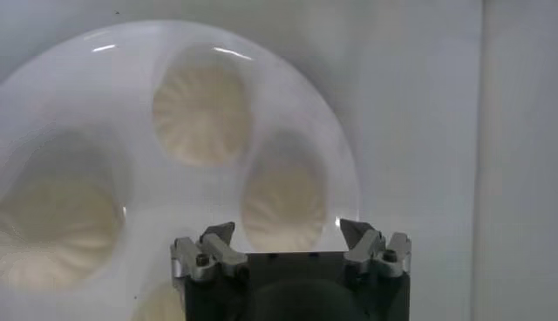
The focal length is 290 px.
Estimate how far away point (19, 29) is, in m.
0.223
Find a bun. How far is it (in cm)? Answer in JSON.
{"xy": [283, 202], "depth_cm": 27.9}
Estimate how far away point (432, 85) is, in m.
0.326
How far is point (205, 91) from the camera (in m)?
0.251
